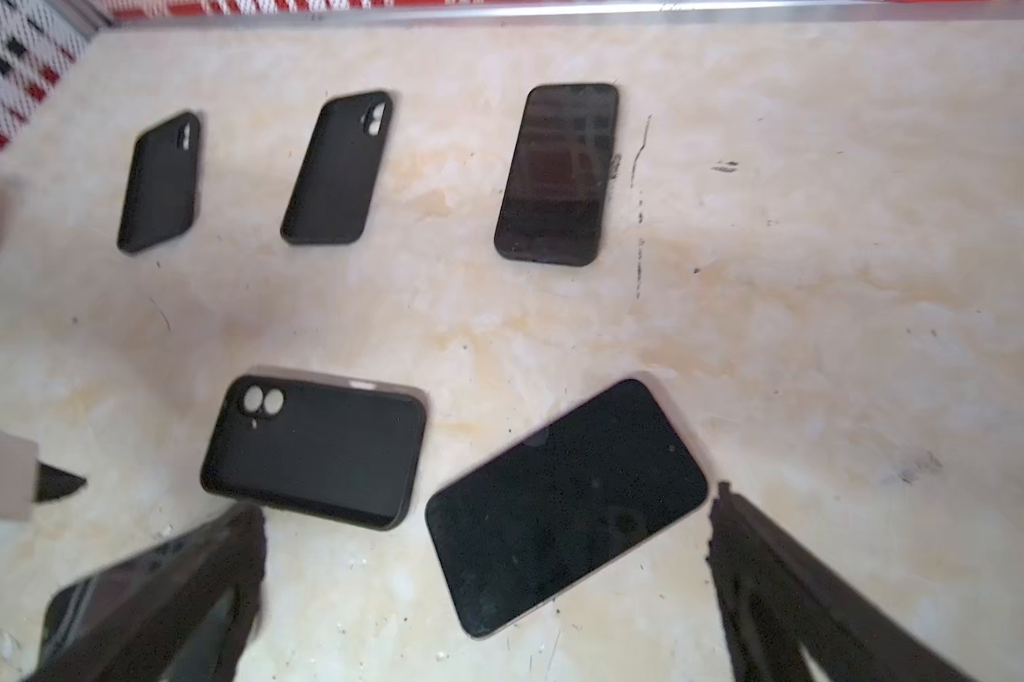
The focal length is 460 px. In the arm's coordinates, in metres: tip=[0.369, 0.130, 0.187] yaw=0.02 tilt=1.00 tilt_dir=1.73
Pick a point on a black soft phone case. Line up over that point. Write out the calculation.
Black soft phone case: at (326, 460)
Where the gripper would land: (554, 548)
Error right in the picture ≈ -0.144 m
Error up in the picture ≈ 0.048 m
Picture right, in the arm's axes = (cos(yaw), sin(yaw)) = (cos(0.02), sin(0.02)) = (1.000, 0.020)
Picture up, in the arm's axes = (-sin(yaw), cos(yaw)) = (-0.020, 1.000)
Move = error right × picture right + error up × picture up = -0.144 × (1.000, 0.020) + 0.048 × (-0.020, 1.000) = (-0.145, 0.045) m
Target = tip + move = (0.369, 0.130) + (-0.145, 0.045) = (0.224, 0.175) m
Length of the move = √((-0.145)² + 0.045²) = 0.152 m
Lined up before the move (within 0.02 m)? 0.152 ≥ 0.02, so no
